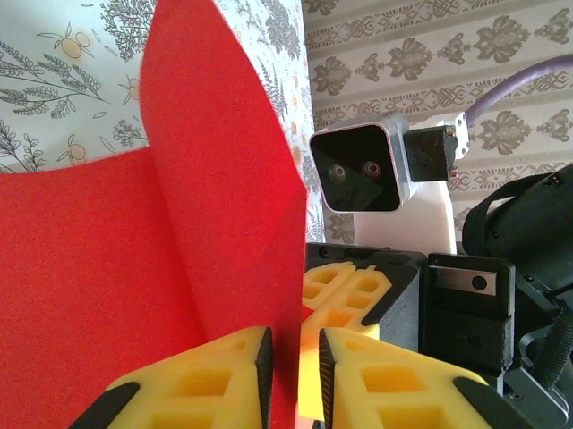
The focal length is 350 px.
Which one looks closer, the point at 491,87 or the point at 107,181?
the point at 107,181

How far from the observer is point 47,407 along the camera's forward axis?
152 mm

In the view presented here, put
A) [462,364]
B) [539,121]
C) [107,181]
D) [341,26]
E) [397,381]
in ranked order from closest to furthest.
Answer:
[397,381] < [462,364] < [107,181] < [539,121] < [341,26]

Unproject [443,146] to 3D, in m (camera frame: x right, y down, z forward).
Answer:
(0.064, -0.029, 0.144)

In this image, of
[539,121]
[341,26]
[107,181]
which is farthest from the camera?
[341,26]

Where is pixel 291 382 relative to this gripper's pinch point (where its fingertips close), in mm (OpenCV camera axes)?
(-1, 11, -1)

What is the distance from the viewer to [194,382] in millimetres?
70

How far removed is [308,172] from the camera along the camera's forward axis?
553 millimetres

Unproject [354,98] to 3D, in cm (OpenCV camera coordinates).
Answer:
(11.8, -21.0, 62.6)

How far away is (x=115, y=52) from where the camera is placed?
22.9 cm

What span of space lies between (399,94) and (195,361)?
24.08 inches

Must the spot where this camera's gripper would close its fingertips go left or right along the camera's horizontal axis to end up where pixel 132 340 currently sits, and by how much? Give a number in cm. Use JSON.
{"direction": "left", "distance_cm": 8.5}

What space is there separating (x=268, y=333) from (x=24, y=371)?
0.13 meters

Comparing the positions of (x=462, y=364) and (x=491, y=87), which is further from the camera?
(x=491, y=87)

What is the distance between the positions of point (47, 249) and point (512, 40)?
636 millimetres

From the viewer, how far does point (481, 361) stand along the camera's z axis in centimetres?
14.2

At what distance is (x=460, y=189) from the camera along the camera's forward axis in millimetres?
579

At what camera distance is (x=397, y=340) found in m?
0.13

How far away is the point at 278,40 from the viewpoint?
477 millimetres

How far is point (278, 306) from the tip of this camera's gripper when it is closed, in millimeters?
11

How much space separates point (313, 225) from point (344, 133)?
417 millimetres

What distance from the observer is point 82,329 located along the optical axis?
0.556ft

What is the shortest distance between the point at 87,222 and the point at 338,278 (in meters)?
0.14

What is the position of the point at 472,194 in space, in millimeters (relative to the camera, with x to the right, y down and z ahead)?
(302, -34, 573)

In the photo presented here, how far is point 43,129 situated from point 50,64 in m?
0.04

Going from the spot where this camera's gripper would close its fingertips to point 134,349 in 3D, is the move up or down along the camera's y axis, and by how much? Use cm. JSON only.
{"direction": "down", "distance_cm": 3.7}

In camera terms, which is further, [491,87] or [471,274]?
[491,87]
